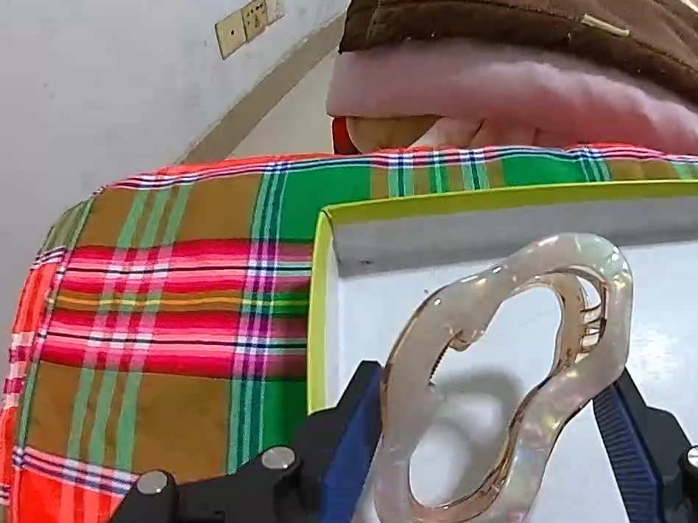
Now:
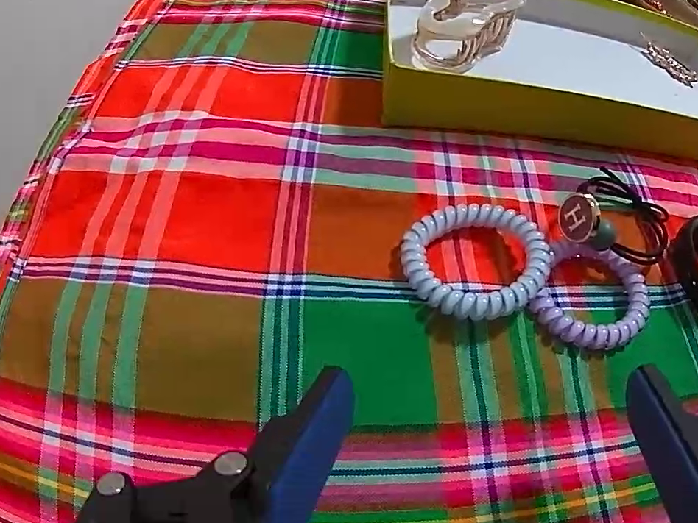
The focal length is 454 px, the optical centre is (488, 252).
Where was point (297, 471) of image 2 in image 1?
on the gripper
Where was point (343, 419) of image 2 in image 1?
on the gripper
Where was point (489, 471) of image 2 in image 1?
out of view
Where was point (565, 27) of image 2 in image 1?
[640, 245]
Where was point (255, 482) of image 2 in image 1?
on the gripper
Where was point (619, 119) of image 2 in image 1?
out of view
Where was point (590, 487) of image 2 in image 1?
out of view
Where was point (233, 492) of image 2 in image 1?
on the gripper
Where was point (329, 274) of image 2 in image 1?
out of view
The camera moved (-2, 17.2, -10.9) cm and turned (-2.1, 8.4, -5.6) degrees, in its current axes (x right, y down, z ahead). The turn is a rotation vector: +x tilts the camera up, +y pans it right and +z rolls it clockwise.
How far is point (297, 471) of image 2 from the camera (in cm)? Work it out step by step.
Same point in image 1: it moves with the camera, so can't triangulate
Depth by eye ≈ 7.5 cm
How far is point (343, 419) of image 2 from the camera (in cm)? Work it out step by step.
Same point in image 1: it moves with the camera, so can't triangulate
Depth by eye ≈ 10.3 cm
